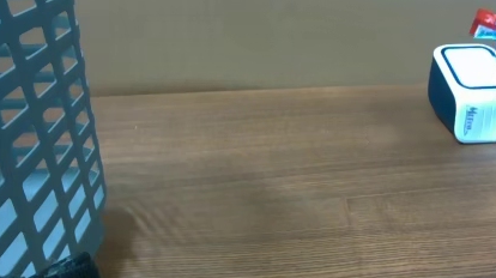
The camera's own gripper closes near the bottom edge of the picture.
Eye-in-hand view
Query: Sideways adjustment for the small white box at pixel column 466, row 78, in inches?
Result: 7.8 right
Query: How far must the jaws travel forward to reach the level of the small white box, in inches? Just the number.
Result: 15.2
